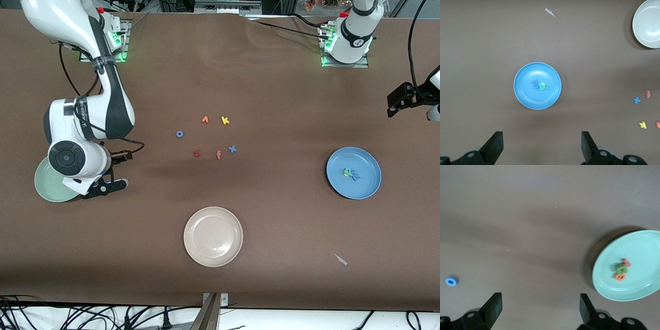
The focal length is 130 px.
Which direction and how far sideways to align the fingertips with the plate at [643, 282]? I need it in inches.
right 10.1

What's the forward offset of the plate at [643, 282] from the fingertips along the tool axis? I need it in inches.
7.0

